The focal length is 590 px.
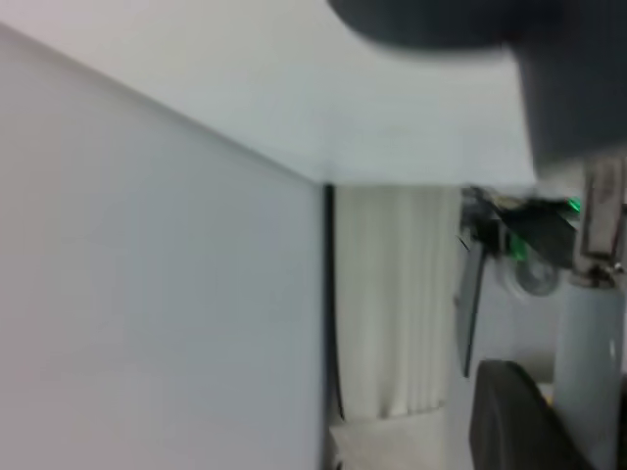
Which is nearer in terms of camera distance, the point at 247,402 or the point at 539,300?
the point at 247,402

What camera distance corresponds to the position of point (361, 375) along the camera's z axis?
2.934 ft

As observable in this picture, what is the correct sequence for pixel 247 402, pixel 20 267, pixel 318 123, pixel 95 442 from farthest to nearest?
pixel 247 402, pixel 318 123, pixel 95 442, pixel 20 267

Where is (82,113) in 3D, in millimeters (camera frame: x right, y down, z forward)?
(-140, -79, 373)

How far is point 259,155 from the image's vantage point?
0.624m

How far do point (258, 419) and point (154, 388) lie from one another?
23.3 cm

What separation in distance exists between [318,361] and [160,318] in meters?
0.448

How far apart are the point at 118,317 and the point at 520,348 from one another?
327.9 cm

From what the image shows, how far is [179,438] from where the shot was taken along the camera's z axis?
1.673 feet

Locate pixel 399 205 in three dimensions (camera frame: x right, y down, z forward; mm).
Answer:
(130, -51, 854)

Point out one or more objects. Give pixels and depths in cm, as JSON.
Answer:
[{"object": "pale handle", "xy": [590, 381], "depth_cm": 11.6}]

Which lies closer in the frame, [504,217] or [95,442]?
[95,442]

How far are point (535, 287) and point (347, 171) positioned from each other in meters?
2.579

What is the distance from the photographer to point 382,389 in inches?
35.43

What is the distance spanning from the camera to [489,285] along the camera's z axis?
335.9 cm

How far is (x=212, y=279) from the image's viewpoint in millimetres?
548

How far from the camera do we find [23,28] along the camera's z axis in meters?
0.294

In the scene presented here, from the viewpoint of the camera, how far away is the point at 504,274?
319.5 centimetres
